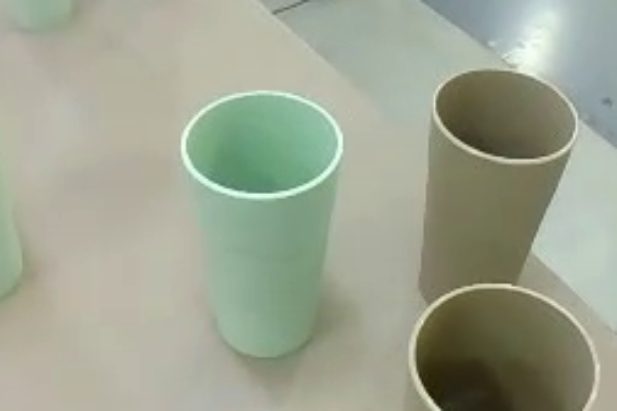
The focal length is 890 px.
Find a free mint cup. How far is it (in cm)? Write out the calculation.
Position in the image: (260, 150)
Endpoints: (261, 94), (261, 355)
Apparent span = 355 - 94 = 261 px
Real span ≈ 16.3 cm
Distance from the camera = focal length * real span / apparent span = 890 * 16.3 / 261 = 55.6 cm
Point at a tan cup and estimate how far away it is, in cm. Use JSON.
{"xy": [500, 392], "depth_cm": 46.0}
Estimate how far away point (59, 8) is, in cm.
85.3
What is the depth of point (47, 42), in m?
0.838
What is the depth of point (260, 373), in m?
0.560
